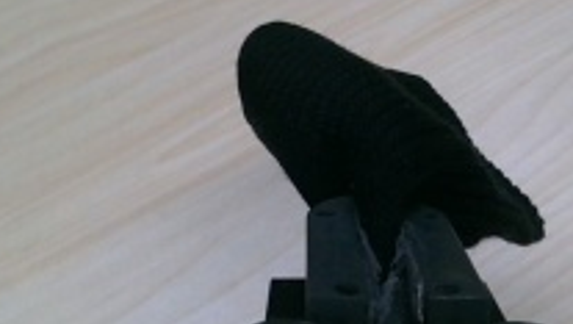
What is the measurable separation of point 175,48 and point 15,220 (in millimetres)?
109

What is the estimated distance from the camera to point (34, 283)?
24.6 cm

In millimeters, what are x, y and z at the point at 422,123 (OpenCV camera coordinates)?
(29, -8, 126)

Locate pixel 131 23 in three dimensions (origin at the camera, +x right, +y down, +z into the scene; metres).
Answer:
(-0.078, -0.069, 0.314)

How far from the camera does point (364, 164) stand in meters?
0.128

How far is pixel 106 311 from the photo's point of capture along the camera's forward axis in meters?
0.235

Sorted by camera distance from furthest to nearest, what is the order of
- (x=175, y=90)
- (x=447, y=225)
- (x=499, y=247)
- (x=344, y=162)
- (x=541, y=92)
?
1. (x=175, y=90)
2. (x=541, y=92)
3. (x=499, y=247)
4. (x=344, y=162)
5. (x=447, y=225)

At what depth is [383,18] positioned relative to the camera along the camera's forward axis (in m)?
0.290

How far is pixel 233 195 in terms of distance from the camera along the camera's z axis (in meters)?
0.252

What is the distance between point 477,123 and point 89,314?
0.176m

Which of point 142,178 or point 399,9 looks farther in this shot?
point 399,9

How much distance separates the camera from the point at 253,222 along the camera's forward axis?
0.244 metres

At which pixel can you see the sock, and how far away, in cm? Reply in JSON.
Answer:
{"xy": [364, 137], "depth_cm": 13.0}

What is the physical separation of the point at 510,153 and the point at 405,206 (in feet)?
0.469

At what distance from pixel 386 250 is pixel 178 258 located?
0.147 metres

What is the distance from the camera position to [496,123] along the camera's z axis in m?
0.250

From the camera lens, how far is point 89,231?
0.836ft

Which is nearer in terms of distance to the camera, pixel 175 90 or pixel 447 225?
pixel 447 225
